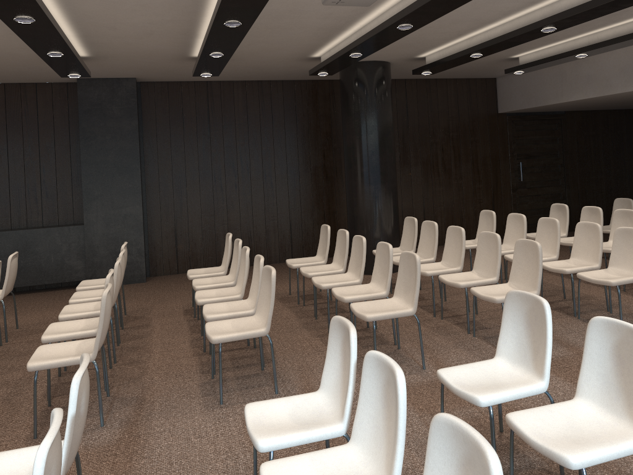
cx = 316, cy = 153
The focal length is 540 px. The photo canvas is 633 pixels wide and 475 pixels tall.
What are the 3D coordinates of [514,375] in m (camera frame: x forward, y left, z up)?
(3.06, -1.12, -1.25)

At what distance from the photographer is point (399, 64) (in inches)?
334

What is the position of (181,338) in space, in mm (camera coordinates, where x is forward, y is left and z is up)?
(5488, 1368, -1871)

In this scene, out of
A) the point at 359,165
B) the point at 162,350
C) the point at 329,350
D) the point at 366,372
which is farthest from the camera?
the point at 359,165

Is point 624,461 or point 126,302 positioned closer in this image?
point 624,461

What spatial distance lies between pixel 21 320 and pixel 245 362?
11.2 feet

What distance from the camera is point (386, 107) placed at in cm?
808

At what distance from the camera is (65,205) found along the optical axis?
839cm

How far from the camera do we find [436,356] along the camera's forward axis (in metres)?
4.62

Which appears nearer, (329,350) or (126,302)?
(329,350)

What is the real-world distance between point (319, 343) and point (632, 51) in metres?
5.99

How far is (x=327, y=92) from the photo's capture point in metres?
9.65

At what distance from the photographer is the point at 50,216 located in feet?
27.3

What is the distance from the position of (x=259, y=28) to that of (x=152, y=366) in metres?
3.44

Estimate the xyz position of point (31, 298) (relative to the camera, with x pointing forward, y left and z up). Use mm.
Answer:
(7660, 4025, -2044)

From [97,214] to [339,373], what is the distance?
6319mm

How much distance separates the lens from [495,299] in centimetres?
462

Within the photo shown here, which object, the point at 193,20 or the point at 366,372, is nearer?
the point at 366,372

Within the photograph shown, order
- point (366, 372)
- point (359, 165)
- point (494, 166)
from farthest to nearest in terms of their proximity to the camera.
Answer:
point (494, 166) > point (359, 165) > point (366, 372)

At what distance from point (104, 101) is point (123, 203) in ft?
5.18

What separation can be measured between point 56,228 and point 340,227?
15.1 feet

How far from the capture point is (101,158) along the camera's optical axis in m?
8.19

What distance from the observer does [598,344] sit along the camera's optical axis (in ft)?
8.67
